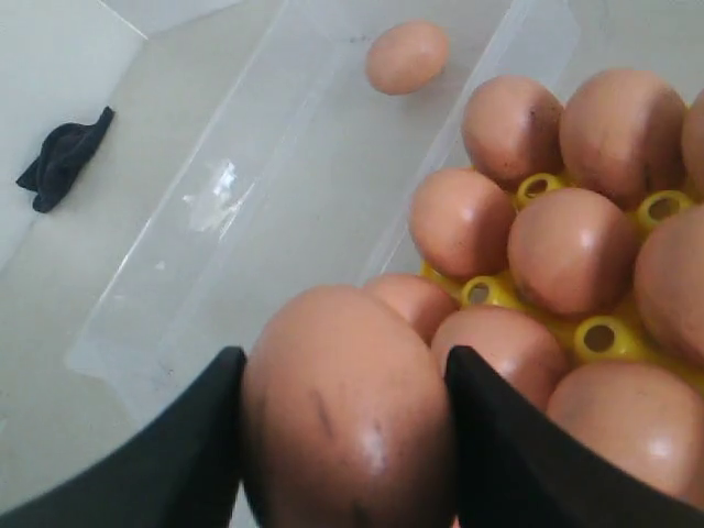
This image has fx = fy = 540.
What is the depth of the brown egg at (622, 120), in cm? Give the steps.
Actual size ≈ 4.6 cm
Opposite edges: (622, 69), (622, 207)
Size in the image = 207 − 69 = 138 px
Distance from the camera = focal length × actual size / size in the image = 540 × 4.6 / 138 = 18.0 cm
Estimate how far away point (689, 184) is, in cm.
17.6
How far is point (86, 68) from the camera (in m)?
0.95
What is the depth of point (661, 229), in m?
0.15
